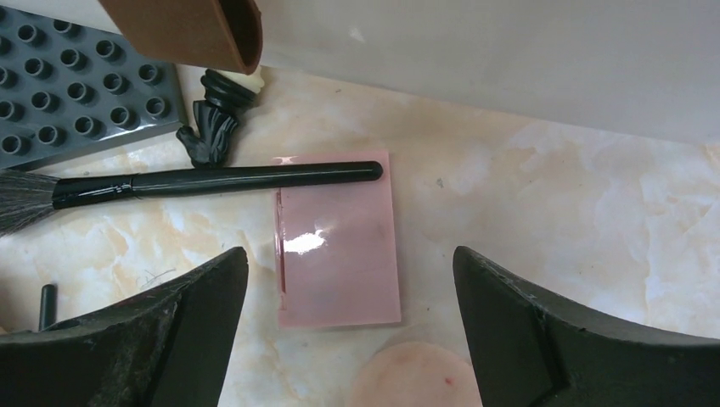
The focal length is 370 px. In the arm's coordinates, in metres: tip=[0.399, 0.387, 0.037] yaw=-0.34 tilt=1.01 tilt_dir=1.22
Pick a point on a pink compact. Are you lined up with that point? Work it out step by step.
Pink compact: pixel (336, 260)
Spot straight below the gripper: (350, 256)
Error right in the picture ≈ -0.007 m
Error up in the picture ≈ -0.001 m
Picture right, in the arm's axes = (cos(yaw), sin(yaw)) = (cos(-0.34), sin(-0.34)) = (0.943, -0.333)
Picture up, in the arm's axes = (-sin(yaw), cos(yaw)) = (0.333, 0.943)
Move = error right · picture right + error up · picture up = -0.007 · (0.943, -0.333) + (-0.001) · (0.333, 0.943) = (-0.007, 0.001) m
New position = tip + move = (0.399, 0.387) + (-0.007, 0.001) = (0.392, 0.388) m
Distance to move = √((-0.007)² + 0.001²) = 0.007 m
Lined up (within 0.02 m)? 0.007 < 0.02, so yes
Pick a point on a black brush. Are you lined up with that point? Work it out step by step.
Black brush: pixel (36, 194)
Spot straight below the gripper: (350, 256)
Error right in the picture ≈ -0.139 m
Error up in the picture ≈ 0.027 m
Picture right, in the arm's axes = (cos(yaw), sin(yaw)) = (cos(-0.34), sin(-0.34)) = (0.943, -0.333)
Picture up, in the arm's axes = (-sin(yaw), cos(yaw)) = (0.333, 0.943)
Move = error right · picture right + error up · picture up = -0.139 · (0.943, -0.333) + 0.027 · (0.333, 0.943) = (-0.122, 0.072) m
New position = tip + move = (0.399, 0.387) + (-0.122, 0.072) = (0.277, 0.459) m
Distance to move = √((-0.122)² + 0.072²) = 0.142 m
Lined up (within 0.02 m)? 0.142 ≥ 0.02, so no
